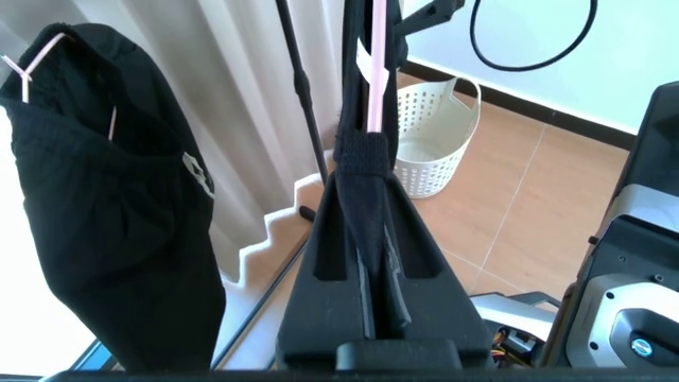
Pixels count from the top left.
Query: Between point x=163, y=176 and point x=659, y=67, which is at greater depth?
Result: Point x=659, y=67
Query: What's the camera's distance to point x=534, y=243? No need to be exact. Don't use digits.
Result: One hundred thirty-two centimetres
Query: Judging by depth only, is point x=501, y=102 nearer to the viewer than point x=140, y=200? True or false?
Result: False
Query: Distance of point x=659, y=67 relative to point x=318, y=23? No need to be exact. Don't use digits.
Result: One hundred eighteen centimetres
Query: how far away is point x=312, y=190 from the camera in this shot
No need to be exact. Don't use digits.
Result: One hundred fifty-seven centimetres
